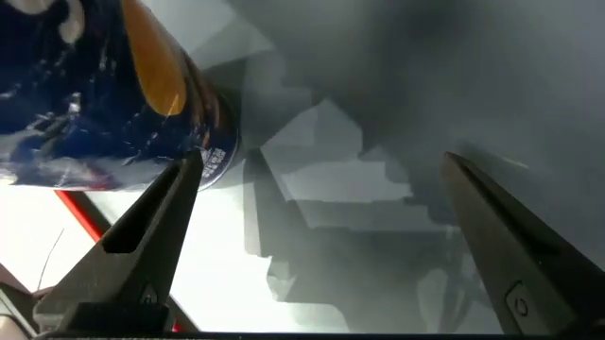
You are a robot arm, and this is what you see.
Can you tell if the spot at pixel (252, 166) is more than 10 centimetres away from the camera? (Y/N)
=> Y.
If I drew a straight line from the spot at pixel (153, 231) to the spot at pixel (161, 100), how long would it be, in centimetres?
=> 4.1 centimetres.
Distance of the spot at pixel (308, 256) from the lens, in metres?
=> 0.176 metres.
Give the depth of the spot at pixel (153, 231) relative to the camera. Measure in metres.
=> 0.082 metres.
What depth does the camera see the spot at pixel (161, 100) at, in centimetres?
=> 9.5 centimetres.
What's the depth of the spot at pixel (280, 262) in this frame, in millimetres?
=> 176 millimetres.
